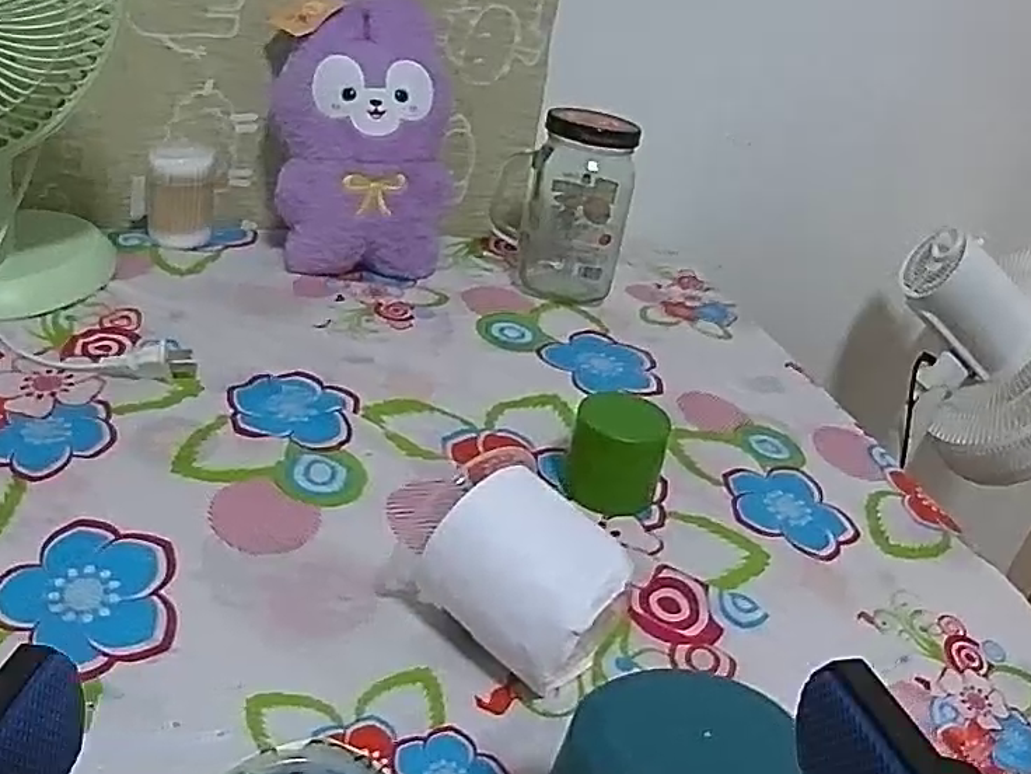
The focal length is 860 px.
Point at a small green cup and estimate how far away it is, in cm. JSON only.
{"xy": [619, 453], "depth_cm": 42.3}
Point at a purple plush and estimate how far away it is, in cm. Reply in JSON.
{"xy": [364, 154], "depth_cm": 61.2}
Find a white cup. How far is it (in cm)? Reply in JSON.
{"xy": [526, 575], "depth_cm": 31.0}
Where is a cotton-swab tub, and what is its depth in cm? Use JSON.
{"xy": [182, 194], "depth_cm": 64.4}
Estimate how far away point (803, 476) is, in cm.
49.3
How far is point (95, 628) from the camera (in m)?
0.325
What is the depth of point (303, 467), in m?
0.440
